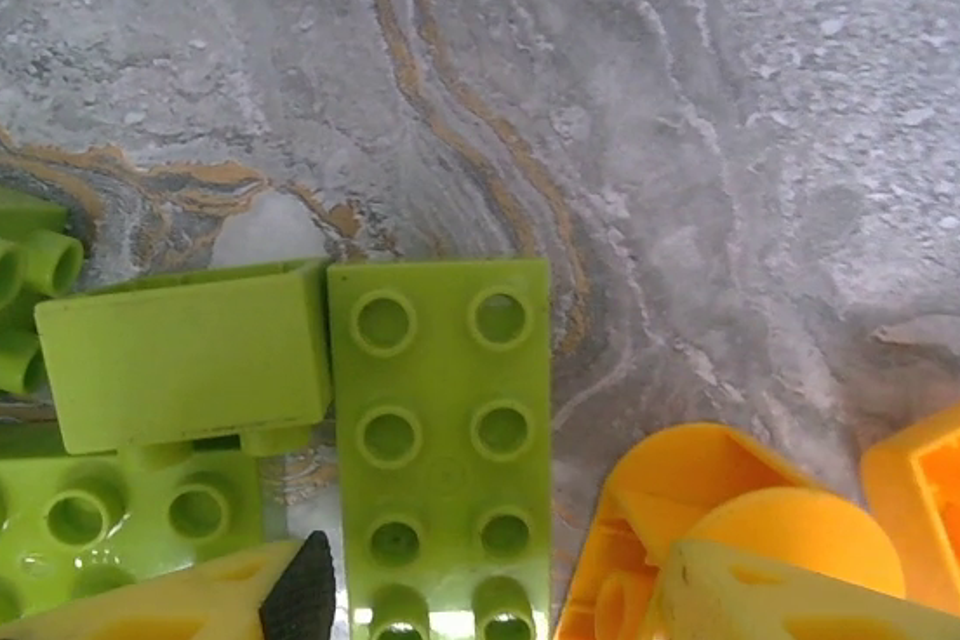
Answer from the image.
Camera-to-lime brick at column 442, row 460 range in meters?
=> 0.100 m from the camera.
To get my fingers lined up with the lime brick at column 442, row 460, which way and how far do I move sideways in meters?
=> Roughly 0.007 m to the left.
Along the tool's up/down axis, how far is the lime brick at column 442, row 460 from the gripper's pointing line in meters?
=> 0.010 m up relative to the gripper axis.
